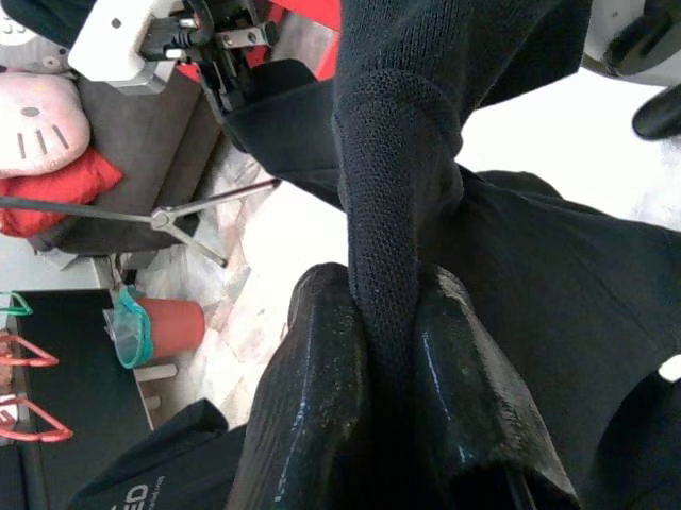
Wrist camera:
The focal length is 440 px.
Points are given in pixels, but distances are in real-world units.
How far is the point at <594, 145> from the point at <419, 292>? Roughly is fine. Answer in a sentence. It comes to 82 cm.
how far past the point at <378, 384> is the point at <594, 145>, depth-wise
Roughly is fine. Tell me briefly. By about 68 cm.
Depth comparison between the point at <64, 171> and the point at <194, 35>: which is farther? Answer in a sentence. The point at <64, 171> is deeper.
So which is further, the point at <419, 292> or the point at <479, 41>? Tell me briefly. Probably the point at <479, 41>.
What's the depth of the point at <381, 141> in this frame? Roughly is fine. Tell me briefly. Maybe 8 cm.
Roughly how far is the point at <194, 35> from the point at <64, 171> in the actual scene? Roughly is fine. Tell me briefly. About 124 cm apart.
